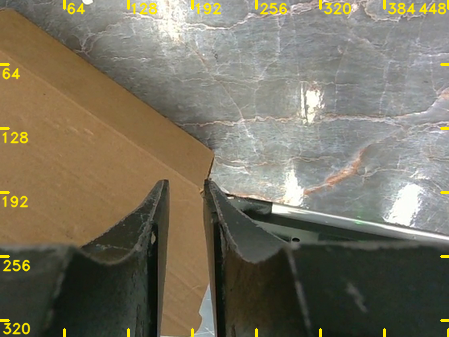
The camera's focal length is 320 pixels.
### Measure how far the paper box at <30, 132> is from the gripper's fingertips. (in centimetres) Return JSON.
{"value_cm": 9.8}

